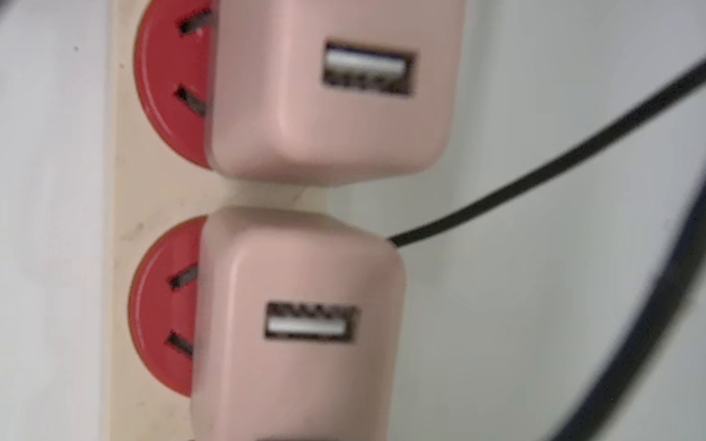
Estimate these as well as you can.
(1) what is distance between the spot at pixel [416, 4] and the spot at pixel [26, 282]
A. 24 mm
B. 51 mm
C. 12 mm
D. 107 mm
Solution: D.
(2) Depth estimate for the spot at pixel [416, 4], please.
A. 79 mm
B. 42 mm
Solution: A.
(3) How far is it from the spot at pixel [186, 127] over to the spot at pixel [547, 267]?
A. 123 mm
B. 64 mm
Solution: A.
